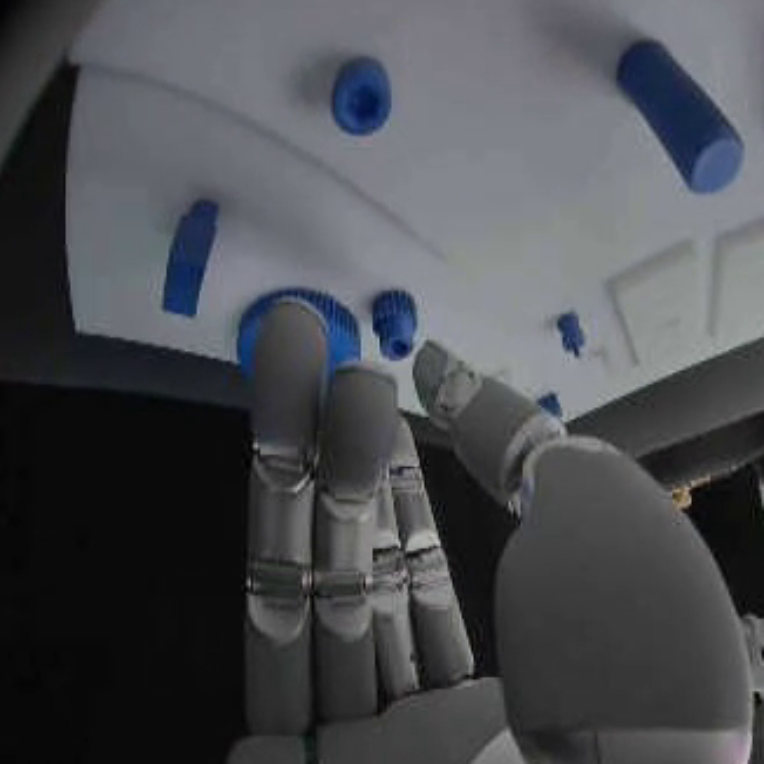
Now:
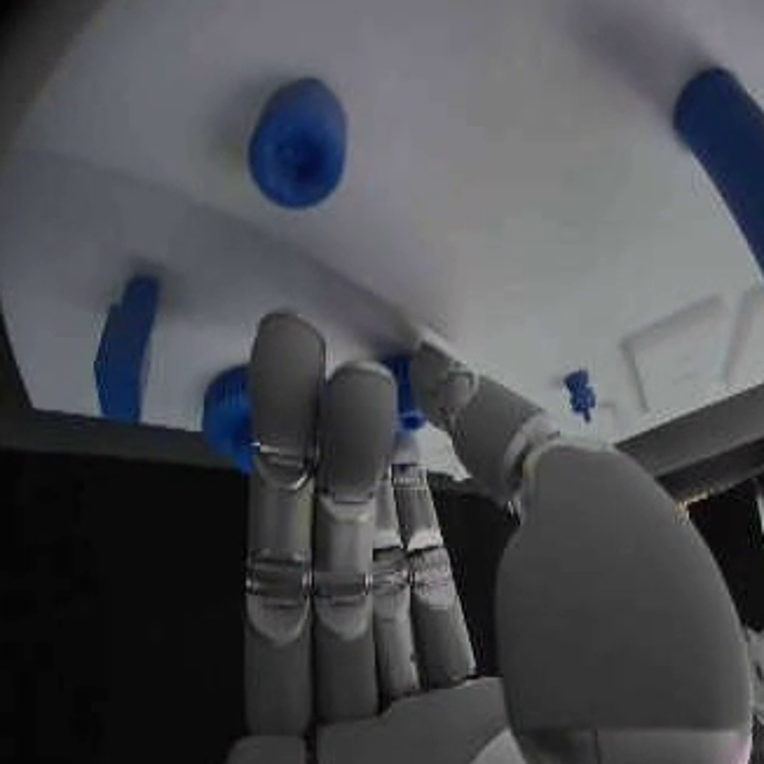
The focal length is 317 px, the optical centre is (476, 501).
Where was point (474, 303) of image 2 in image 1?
[477, 239]
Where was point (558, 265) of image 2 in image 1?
[544, 206]
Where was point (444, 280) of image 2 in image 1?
[452, 217]
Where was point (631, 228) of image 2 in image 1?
[601, 174]
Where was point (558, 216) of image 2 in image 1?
[541, 164]
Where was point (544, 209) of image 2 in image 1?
[530, 158]
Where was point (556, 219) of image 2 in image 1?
[539, 166]
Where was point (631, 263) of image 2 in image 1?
[605, 205]
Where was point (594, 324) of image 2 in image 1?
[579, 263]
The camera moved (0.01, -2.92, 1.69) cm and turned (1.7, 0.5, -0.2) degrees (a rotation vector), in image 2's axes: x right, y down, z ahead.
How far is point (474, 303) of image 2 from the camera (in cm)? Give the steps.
Same point in image 1: (477, 239)
Lens distortion: too large to triangulate
Estimated depth ≈ 9.7 cm
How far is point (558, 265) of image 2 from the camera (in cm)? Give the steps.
Same point in image 1: (544, 206)
Lens distortion: too large to triangulate
Estimated depth ≈ 8.4 cm
